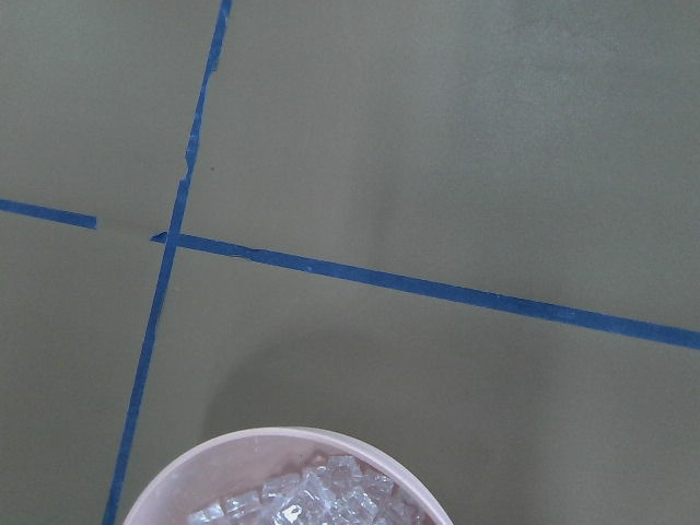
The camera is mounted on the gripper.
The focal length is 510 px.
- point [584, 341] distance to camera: 0.305 m
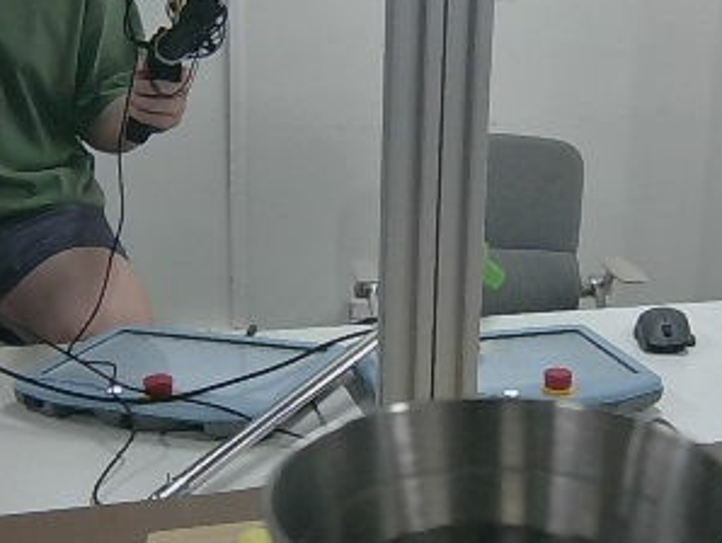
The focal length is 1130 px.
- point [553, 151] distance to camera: 2.401 m
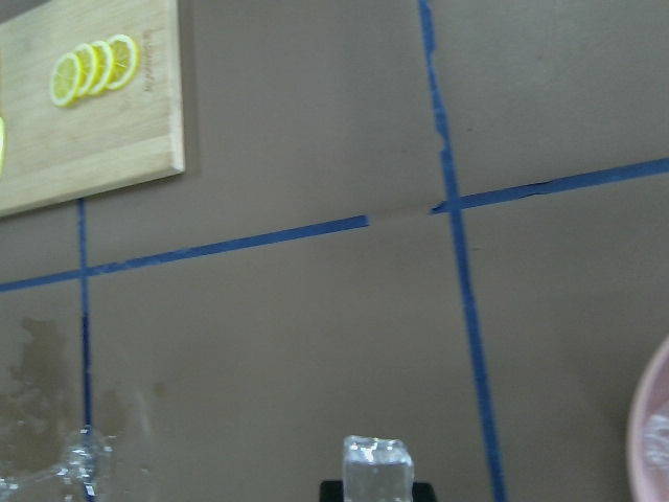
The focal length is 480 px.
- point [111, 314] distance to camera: 0.498 m
